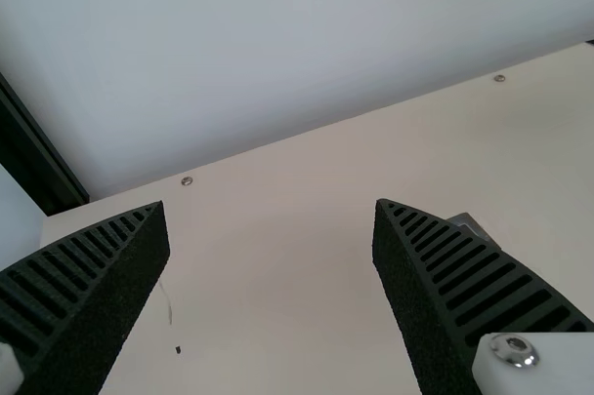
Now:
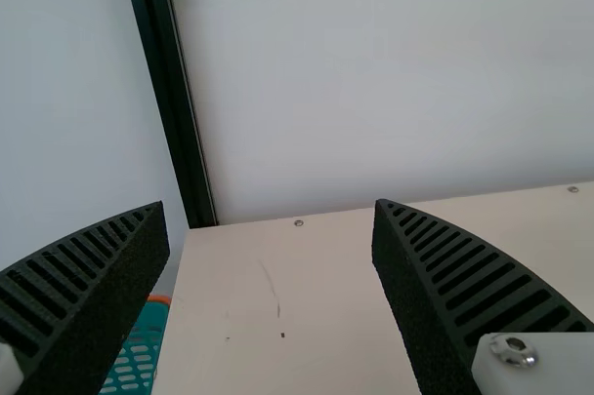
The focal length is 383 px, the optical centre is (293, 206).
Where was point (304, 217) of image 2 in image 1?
[193, 172]
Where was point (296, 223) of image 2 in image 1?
[184, 182]
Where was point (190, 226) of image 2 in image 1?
[47, 213]
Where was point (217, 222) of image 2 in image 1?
[84, 199]
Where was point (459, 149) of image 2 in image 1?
[369, 49]
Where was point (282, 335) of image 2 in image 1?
[179, 350]
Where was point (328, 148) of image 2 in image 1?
[205, 75]
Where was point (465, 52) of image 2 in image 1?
out of view
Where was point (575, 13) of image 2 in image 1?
out of view
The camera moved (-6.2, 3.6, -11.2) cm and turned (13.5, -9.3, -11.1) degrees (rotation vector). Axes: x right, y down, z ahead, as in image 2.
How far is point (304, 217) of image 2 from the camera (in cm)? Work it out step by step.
In image 1: (193, 172)
Lens distortion: small
Corrected for the turn = (193, 172) rotated by (-13.5, 9.3, 11.1) degrees = (256, 250)
Parallax in x = 256 − 304 = -48 px
Pixels from centre = 256 − 293 = -37 px
Depth = (focal length × move right − pixels from centre × move ahead) / parallax = (383 × (-6.2) − (-37) × (-11.2)) / (-48) = (-2374.6 − 414.4) / (-48) = -2789 / (-48) = 58.1 cm
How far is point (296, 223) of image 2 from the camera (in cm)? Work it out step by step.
In image 1: (184, 182)
Lens distortion: small
Corrected for the turn = (184, 182) rotated by (-13.5, 9.3, 11.1) degrees = (246, 258)
Parallax in x = 246 − 296 = -50 px
Pixels from centre = 246 − 293 = -47 px
Depth = (focal length × move right − pixels from centre × move ahead) / parallax = (383 × (-6.2) − (-47) × (-11.2)) / (-50) = (-2374.6 − 526.4) / (-50) = -2901 / (-50) = 58.0 cm
